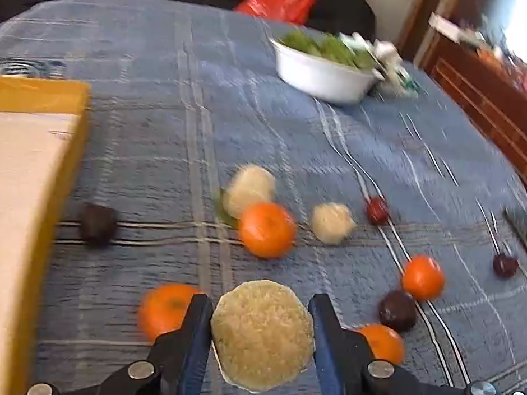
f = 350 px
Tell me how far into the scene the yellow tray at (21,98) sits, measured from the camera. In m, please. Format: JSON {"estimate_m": 0.250}
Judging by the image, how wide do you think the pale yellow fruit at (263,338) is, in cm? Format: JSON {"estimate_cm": 3.4}
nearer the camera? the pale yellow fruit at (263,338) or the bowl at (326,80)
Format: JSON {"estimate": "pale yellow fruit"}
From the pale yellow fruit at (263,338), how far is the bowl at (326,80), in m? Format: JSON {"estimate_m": 0.346}
